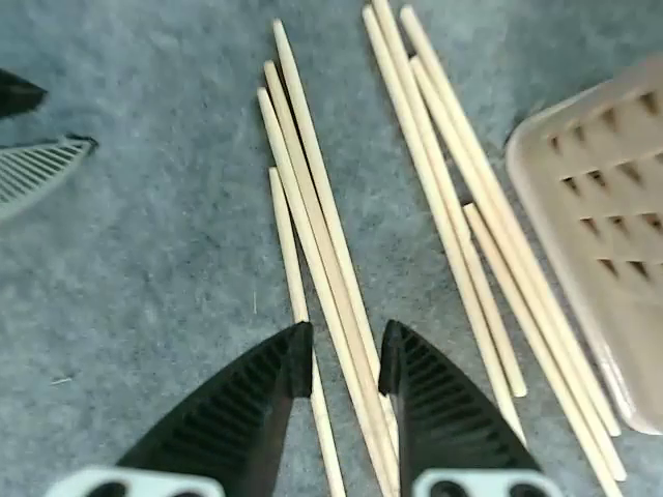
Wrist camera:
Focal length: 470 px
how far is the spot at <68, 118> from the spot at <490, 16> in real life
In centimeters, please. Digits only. 17.1
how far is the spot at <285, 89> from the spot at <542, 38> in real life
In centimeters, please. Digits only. 10.8
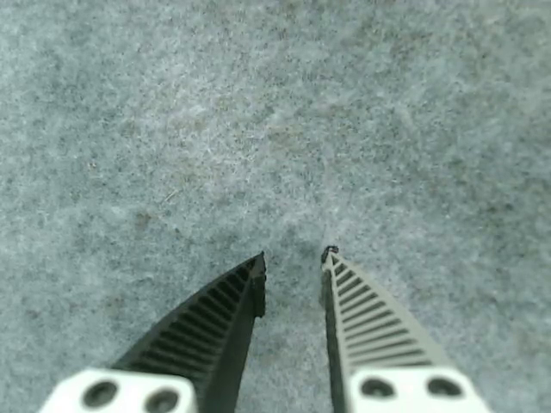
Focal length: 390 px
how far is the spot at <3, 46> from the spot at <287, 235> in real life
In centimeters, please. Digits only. 13.1
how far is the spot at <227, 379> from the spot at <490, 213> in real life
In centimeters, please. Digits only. 9.3
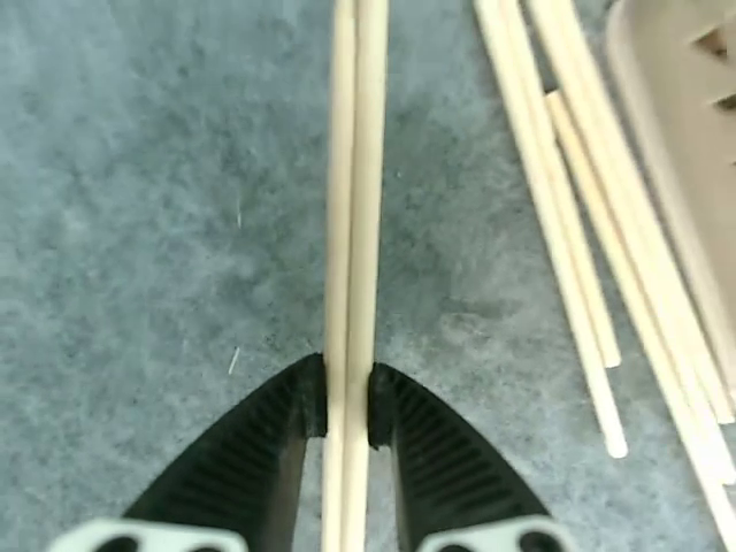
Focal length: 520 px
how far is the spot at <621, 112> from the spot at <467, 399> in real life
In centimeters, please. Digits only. 9.5
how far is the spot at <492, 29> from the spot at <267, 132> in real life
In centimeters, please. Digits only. 6.7
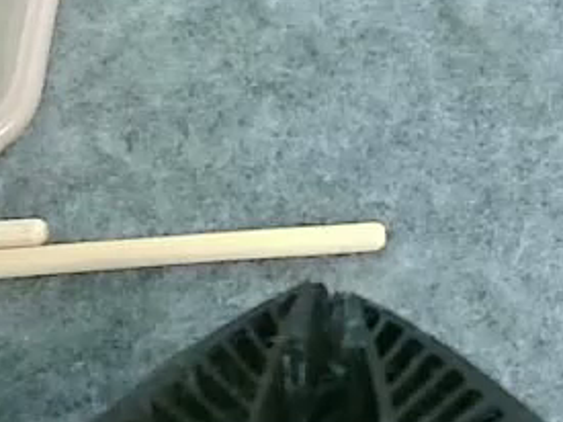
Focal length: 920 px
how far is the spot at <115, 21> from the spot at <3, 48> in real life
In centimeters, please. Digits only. 2.8
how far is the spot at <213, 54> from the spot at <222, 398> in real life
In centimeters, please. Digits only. 10.9
